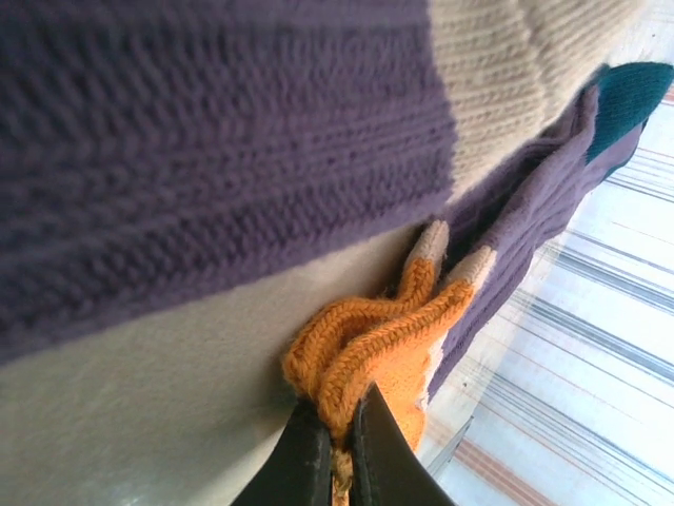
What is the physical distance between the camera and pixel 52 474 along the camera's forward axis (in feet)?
0.16

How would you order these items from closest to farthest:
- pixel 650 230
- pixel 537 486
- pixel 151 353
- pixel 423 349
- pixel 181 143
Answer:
pixel 181 143, pixel 151 353, pixel 423 349, pixel 650 230, pixel 537 486

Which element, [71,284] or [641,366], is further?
[641,366]

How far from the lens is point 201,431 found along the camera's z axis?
69 mm

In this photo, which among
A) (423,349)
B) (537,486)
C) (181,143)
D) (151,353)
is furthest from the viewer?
(537,486)

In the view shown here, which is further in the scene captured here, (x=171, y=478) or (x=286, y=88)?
(x=171, y=478)

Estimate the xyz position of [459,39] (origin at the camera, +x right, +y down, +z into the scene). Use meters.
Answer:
(0.014, -0.023, 0.044)

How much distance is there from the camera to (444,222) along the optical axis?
94 mm

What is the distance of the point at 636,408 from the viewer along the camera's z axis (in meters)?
0.47

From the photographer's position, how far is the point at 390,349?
3.11 inches

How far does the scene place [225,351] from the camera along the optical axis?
6.5 cm

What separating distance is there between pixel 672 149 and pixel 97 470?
591mm

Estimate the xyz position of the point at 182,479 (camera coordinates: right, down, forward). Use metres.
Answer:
(-0.026, 0.040, 0.071)

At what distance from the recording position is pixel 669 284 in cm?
45.2

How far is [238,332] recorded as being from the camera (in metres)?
0.07

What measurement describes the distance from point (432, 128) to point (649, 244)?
0.54 metres

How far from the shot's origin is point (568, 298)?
0.50 metres

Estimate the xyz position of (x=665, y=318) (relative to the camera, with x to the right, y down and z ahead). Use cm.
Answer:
(37.1, 7.6, 45.3)

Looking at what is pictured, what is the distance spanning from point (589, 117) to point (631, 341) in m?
0.46

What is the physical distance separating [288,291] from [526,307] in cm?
42.4

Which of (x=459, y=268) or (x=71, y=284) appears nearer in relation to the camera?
(x=71, y=284)

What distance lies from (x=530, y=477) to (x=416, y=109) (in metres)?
0.62

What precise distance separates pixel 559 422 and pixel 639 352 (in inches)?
4.94
